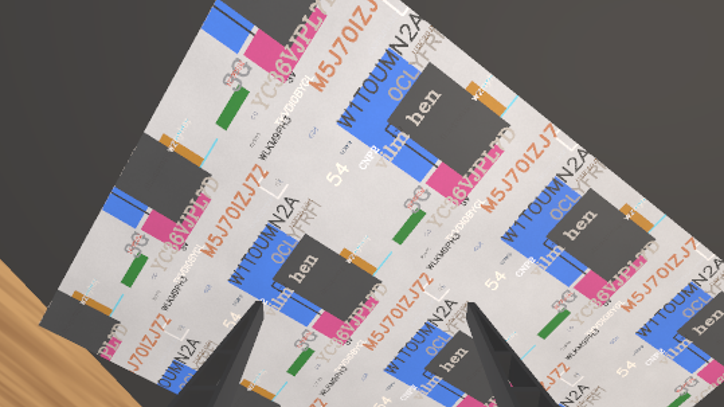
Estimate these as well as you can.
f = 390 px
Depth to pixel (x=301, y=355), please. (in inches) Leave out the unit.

7.6

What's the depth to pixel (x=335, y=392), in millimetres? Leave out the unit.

202

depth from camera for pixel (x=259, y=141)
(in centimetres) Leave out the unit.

15.8

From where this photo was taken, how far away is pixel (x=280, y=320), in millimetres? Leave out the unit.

187

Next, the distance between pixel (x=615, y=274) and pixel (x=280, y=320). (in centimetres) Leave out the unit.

15.8

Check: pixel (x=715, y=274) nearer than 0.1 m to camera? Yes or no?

no

